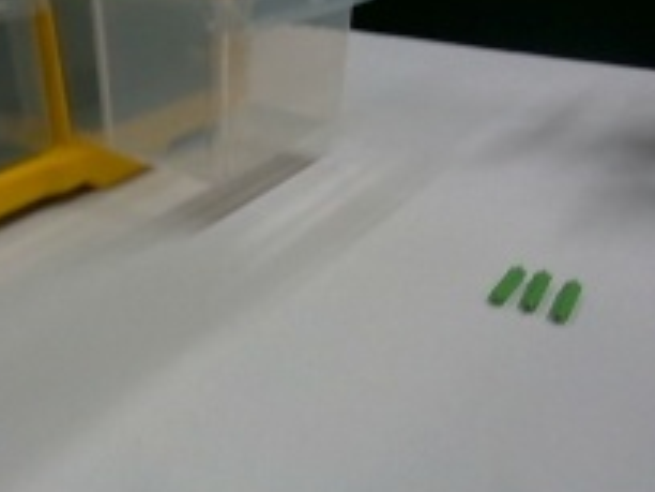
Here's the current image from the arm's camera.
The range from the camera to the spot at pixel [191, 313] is 26 centimetres.
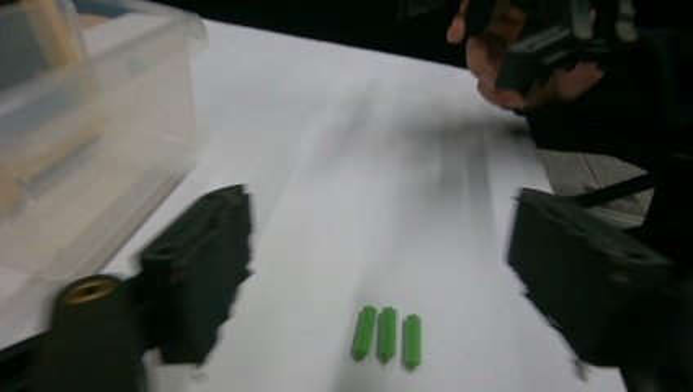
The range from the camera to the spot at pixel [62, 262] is 14 centimetres.
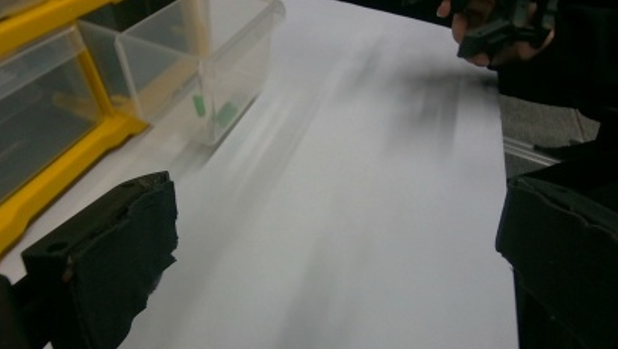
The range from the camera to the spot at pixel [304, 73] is 39 centimetres.
